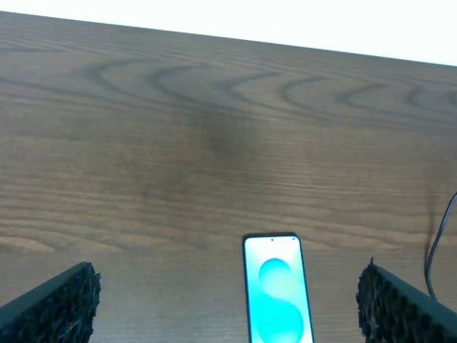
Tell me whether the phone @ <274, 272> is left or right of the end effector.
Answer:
right
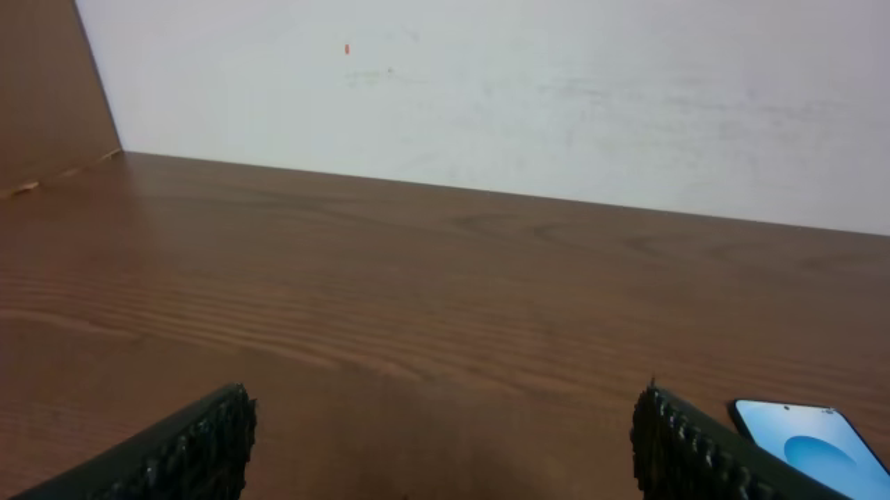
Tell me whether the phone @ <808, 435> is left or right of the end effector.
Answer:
right
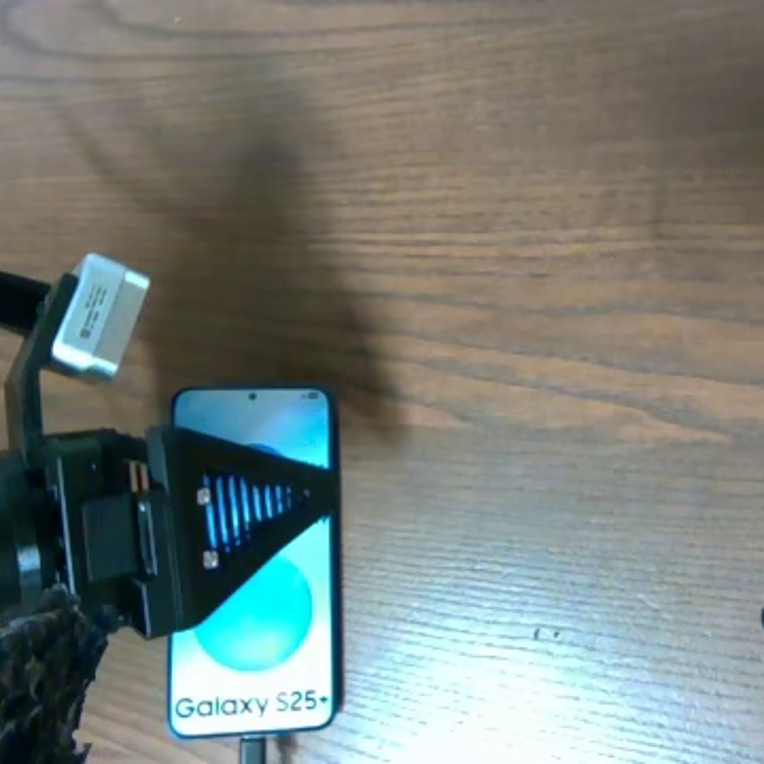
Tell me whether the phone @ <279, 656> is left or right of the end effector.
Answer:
left
